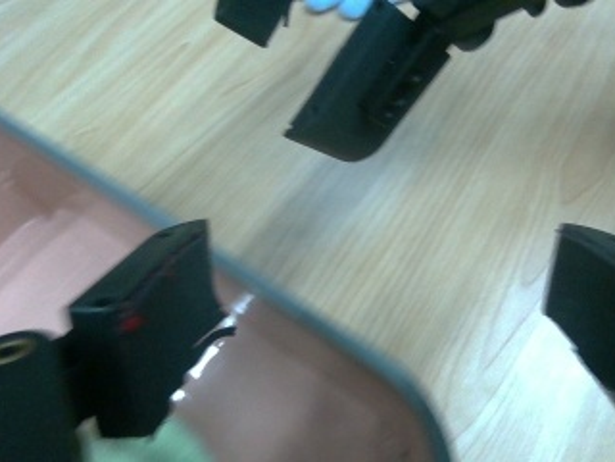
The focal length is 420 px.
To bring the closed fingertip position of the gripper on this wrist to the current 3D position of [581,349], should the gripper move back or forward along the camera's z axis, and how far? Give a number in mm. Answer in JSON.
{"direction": "back", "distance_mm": 32}

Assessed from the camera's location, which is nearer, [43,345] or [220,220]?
[43,345]

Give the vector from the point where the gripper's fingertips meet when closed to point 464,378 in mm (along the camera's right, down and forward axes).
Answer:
(57, 64, 85)

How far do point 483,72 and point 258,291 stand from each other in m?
0.235

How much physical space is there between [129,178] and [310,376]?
167mm

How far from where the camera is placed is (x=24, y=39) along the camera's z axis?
1.123ft

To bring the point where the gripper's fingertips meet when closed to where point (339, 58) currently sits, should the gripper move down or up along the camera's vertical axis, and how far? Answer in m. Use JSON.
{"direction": "up", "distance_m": 0.049}

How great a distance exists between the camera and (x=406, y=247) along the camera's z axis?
0.229 meters

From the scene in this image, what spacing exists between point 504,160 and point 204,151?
18.8 centimetres

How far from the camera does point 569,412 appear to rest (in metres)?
0.184

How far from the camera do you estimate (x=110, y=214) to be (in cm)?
25.5

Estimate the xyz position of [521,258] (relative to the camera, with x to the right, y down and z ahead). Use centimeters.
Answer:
(11.7, 1.5, 21.8)

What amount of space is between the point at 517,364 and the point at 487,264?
5.3cm

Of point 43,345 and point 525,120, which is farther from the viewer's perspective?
point 525,120

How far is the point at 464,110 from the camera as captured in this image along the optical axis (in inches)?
10.43

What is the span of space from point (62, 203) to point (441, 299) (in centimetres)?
22.1

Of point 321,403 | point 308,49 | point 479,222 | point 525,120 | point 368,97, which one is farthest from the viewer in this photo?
point 308,49

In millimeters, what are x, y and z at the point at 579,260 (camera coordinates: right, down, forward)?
(55, 6, 80)

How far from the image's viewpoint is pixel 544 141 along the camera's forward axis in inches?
9.78

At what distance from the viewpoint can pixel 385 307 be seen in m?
0.217

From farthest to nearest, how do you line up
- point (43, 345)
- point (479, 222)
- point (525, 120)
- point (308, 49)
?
point (308, 49) > point (525, 120) > point (479, 222) > point (43, 345)

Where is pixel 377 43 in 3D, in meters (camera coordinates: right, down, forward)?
(0.016, -0.043, 0.095)

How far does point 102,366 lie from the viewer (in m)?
0.068

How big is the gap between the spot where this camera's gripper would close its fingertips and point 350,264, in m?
0.117

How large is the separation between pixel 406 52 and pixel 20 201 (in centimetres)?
23.9

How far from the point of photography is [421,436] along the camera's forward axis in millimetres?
114

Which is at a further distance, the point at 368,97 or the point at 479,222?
the point at 479,222
